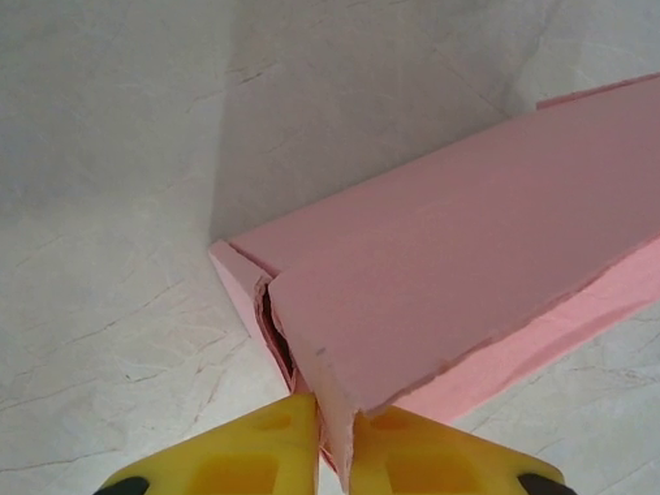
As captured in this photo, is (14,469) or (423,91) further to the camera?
(423,91)

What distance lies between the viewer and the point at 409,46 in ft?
0.690

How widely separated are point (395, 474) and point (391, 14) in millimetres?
187

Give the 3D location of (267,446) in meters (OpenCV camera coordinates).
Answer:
(-0.009, 0.028, 0.072)

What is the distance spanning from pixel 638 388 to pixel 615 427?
24mm

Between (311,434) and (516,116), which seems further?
(516,116)

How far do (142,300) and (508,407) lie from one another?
0.560ft

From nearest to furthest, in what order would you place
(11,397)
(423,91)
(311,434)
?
(311,434)
(11,397)
(423,91)

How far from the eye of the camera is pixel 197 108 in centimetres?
18.3

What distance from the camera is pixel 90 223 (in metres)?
0.174

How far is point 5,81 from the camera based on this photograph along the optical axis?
162mm

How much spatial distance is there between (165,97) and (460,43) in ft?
0.415

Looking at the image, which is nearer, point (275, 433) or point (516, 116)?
point (275, 433)

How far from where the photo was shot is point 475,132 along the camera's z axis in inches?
8.83

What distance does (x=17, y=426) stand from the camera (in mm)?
171

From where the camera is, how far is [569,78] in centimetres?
24.1

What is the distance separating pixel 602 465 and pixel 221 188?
0.776 feet

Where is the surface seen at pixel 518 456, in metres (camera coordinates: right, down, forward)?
(0.025, 0.028, 0.069)

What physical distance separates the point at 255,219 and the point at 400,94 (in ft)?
0.262

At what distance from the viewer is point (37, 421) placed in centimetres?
17.3

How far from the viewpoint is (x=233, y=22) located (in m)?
0.185

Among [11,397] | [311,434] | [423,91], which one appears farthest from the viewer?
[423,91]

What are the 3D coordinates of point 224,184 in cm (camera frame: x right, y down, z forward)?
(-3.9, -2.3, 18.9)
